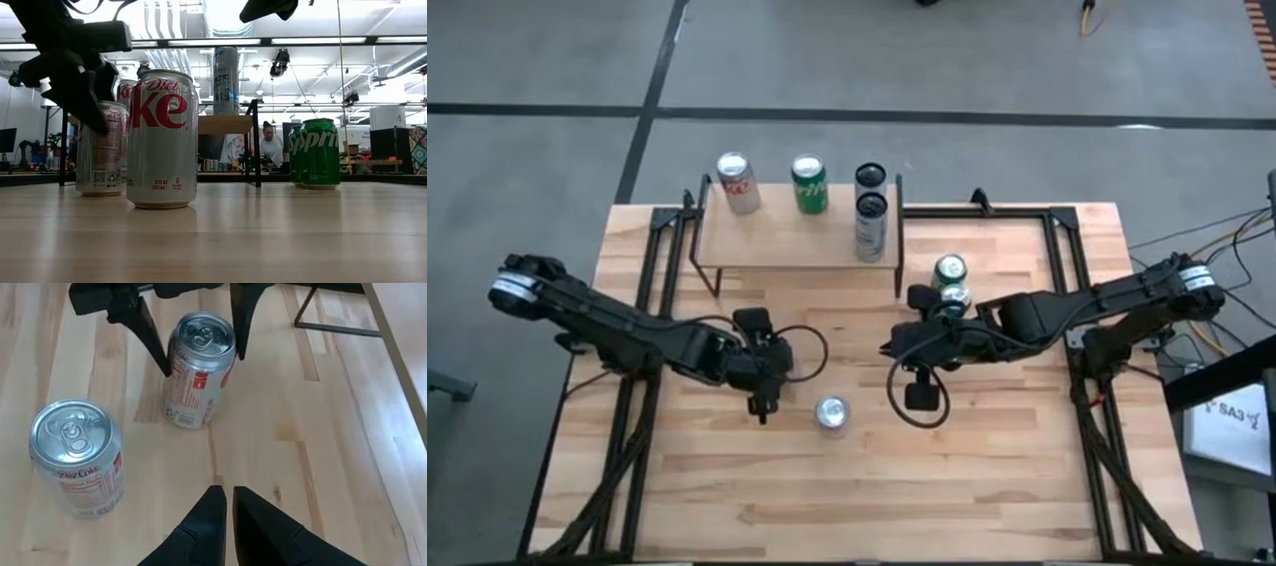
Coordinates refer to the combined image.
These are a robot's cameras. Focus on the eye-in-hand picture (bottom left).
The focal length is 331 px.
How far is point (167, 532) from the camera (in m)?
0.328
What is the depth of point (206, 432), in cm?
38.8
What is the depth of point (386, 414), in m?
0.455
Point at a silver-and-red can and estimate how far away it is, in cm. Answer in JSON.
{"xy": [198, 369], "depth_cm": 29.0}
